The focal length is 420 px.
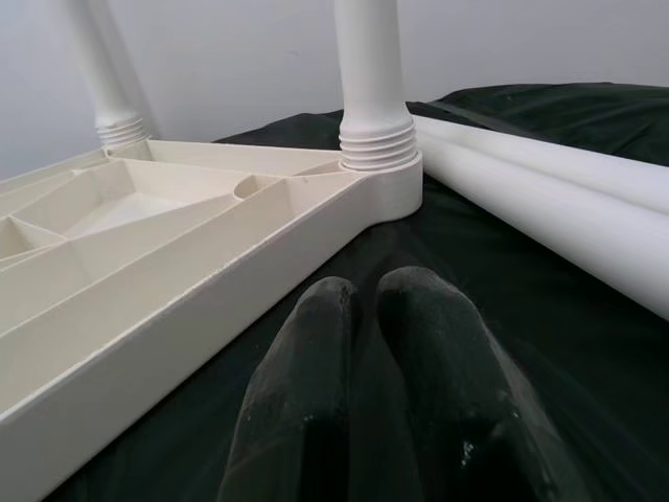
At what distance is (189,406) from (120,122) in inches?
14.17

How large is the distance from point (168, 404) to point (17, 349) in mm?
57

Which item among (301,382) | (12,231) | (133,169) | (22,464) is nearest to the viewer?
(301,382)

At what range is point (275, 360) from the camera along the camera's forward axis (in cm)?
6.6

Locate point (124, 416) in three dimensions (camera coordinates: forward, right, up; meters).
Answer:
(0.149, -0.074, -0.060)

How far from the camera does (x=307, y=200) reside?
0.248 m

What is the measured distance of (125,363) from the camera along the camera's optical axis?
0.142 m

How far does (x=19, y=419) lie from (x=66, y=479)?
1.29 inches

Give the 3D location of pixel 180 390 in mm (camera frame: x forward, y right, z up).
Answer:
(161, -59, -55)

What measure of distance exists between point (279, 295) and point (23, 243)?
0.595 ft

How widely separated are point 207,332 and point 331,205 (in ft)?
0.285

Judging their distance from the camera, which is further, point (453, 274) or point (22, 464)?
point (453, 274)

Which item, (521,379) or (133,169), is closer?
(521,379)

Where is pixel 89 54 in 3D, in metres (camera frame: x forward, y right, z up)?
(0.395, -0.231, 0.182)

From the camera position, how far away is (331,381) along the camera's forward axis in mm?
61

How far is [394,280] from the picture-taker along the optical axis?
9.0cm

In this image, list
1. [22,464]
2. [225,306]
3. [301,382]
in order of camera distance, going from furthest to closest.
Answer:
[225,306]
[22,464]
[301,382]

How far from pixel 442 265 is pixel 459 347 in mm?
141

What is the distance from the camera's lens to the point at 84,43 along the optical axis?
392 millimetres

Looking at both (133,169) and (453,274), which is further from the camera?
(133,169)

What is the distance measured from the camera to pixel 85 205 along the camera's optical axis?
34.9cm

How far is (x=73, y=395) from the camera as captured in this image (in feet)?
0.428

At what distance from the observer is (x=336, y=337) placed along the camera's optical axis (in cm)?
6.9
